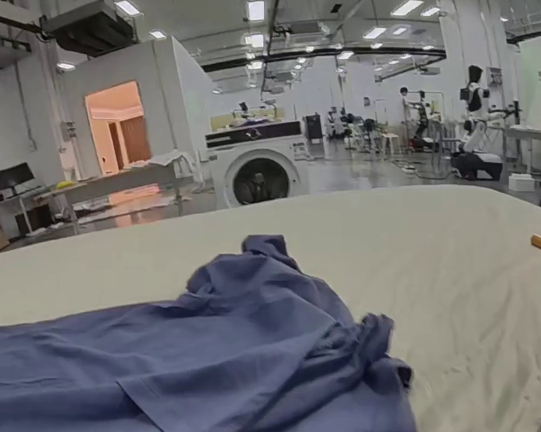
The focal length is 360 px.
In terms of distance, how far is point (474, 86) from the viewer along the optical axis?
430.0 centimetres

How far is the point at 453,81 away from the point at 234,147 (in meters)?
6.409

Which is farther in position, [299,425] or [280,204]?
[280,204]

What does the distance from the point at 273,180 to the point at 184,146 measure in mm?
5110

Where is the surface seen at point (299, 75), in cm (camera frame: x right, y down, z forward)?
(72.2, -323.3, 800.9)

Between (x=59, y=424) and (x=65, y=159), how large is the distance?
725.2 cm

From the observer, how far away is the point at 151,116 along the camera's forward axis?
684.4 cm

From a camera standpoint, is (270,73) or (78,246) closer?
(78,246)

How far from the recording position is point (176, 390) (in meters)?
0.258

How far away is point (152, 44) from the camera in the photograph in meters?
6.575

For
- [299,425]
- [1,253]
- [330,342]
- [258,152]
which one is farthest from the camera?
[258,152]

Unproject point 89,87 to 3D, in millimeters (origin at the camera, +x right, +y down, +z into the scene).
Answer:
(-3477, -2811, 6549)

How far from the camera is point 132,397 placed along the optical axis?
0.252m

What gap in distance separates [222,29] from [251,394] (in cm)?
942.5

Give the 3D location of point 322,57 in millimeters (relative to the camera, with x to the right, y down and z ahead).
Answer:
(1250, -3692, 7944)

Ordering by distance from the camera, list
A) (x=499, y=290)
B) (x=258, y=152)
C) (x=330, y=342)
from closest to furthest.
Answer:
(x=330, y=342) → (x=499, y=290) → (x=258, y=152)

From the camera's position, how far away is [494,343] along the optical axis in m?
0.313

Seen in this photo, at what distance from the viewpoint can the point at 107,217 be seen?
571.0cm

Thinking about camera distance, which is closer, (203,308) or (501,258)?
(203,308)

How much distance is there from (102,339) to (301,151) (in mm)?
1953

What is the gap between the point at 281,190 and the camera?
7.752ft

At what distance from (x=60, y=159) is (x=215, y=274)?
22.885 ft

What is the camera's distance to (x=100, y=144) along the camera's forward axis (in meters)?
6.877
